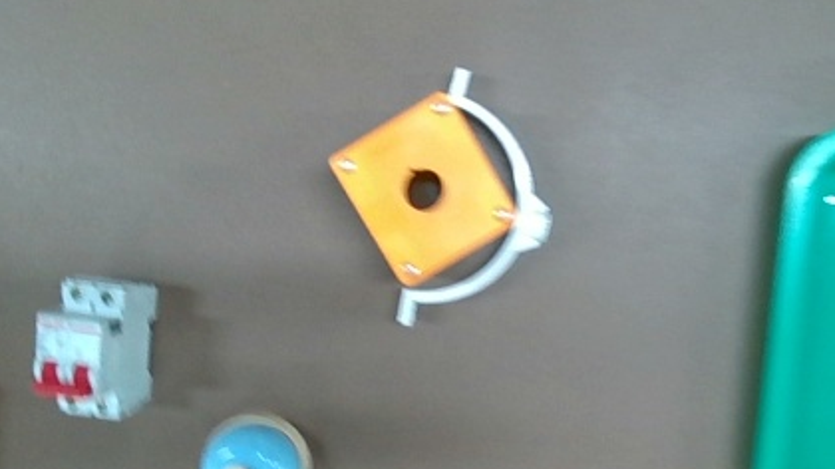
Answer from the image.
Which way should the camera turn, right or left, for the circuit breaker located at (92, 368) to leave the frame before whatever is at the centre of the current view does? right
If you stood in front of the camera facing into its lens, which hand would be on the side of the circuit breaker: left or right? right
